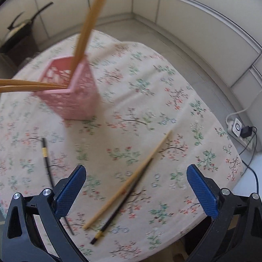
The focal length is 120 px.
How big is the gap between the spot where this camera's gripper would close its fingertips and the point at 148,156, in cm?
7.5

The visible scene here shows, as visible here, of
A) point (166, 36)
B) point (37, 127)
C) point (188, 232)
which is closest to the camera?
point (188, 232)

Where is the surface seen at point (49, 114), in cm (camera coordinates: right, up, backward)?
(-17.9, 3.5, -22.6)

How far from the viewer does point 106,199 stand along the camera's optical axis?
17.8 centimetres

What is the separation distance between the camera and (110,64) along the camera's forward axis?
26.9 centimetres

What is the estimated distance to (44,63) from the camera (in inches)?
10.70

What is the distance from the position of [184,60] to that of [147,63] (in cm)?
56.3

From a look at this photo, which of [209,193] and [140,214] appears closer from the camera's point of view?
[209,193]

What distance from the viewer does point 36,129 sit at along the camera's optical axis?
215 millimetres

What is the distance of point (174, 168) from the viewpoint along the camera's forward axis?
7.70 inches

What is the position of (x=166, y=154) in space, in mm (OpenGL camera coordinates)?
(60, -40, -204)

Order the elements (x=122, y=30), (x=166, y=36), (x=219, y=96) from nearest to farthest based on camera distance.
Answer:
(x=219, y=96), (x=166, y=36), (x=122, y=30)

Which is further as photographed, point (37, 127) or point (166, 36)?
point (166, 36)

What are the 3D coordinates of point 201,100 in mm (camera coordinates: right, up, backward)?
(157, 69, -239)

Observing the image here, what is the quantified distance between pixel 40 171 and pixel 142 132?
21.7cm

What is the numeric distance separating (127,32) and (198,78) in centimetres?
65.7

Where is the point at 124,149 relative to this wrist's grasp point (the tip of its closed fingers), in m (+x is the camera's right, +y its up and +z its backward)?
(-0.017, 0.005, -0.075)

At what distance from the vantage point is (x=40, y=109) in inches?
8.98

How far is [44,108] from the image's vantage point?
0.753ft

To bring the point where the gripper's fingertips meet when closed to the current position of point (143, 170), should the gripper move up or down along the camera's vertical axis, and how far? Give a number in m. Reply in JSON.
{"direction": "down", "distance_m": 0.029}

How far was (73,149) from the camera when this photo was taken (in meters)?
0.204

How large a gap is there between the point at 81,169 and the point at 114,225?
5.60 inches

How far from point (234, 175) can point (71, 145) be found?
33.6 cm

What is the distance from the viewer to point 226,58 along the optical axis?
0.401 metres

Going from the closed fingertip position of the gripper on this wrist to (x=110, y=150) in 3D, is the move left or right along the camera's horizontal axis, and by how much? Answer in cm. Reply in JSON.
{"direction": "left", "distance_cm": 4.1}

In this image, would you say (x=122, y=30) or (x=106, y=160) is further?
(x=122, y=30)

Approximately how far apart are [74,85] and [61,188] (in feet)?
0.373
